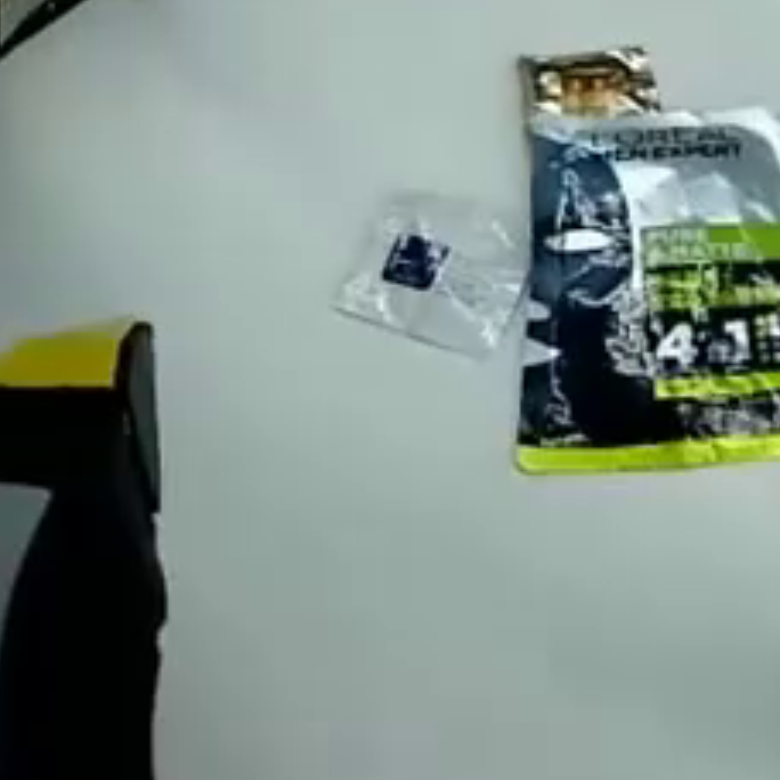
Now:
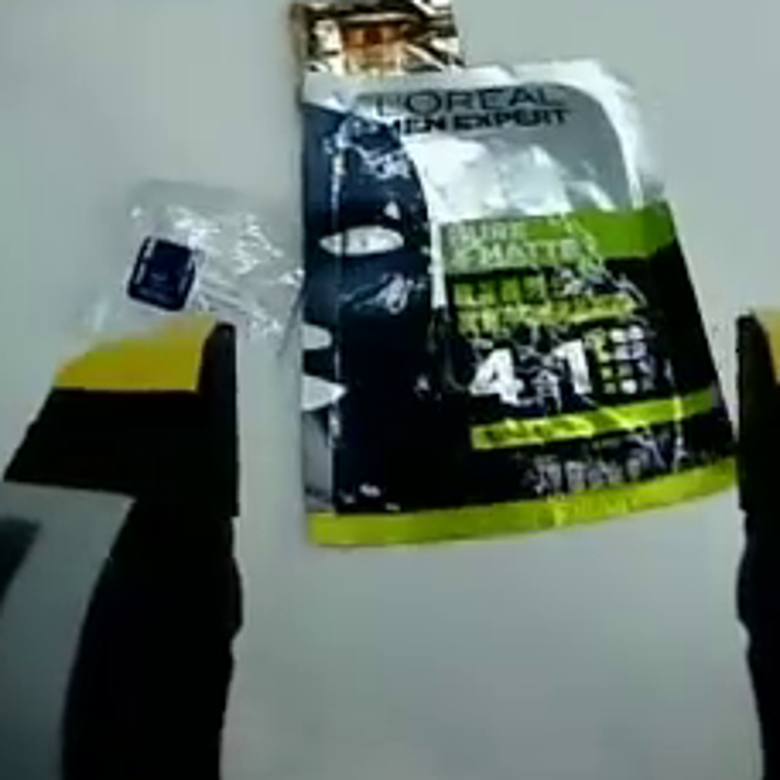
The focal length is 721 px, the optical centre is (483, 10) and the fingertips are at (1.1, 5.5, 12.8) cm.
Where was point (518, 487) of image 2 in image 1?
[687, 430]
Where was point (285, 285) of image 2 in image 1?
[515, 272]
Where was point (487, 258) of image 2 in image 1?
[675, 255]
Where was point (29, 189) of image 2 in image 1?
[291, 196]
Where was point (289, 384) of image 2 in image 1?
[515, 346]
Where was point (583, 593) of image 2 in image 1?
[727, 517]
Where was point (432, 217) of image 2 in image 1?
[633, 223]
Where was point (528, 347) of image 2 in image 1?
[703, 323]
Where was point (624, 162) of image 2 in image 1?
out of view
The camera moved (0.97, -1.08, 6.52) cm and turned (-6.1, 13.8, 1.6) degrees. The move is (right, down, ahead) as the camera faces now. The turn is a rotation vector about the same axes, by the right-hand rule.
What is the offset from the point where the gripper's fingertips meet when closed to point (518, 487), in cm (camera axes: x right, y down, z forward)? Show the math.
Same point in image 1: (687, 430)
Lens distortion: significant, but it mostly cancels in the depth
With the camera's turn undone = (687, 430) rotated by (6.1, -13.8, -1.6) degrees = (512, 316)
Shift in y = 316 - 487 = -171 px
Pixels from centre = 316 - 10 = 306 px
Depth = (focal length * move down - pixels from centre * move ahead) / shift = (721 * (-1.08) - 306 * 6.52) / (-171) = (-778.68 - 1995.12) / (-171) = -2773.8 / (-171) = 16.2 cm
Right of the camera: about 0.9 cm
Down from the camera: about 12.8 cm
From the fingertips = (right, down, depth) - fingertips = (0.9, 12.8, 16.2) - (1.1, 5.5, 12.8) = (-0.2, 7.3, 3.4) cm
Between the fingers? no
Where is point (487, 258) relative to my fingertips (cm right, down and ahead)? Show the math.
Same point in image 1: (675, 255)
Lens distortion: too large to triangulate
Depth: about 20.8 cm
Right of the camera: about 0.1 cm
Down from the camera: about 7.5 cm
From the fingertips = (right, down, depth) - fingertips = (0.1, 7.5, 20.8) - (1.1, 5.5, 12.8) = (-1.0, 2.0, 8.0) cm
Between the fingers? no
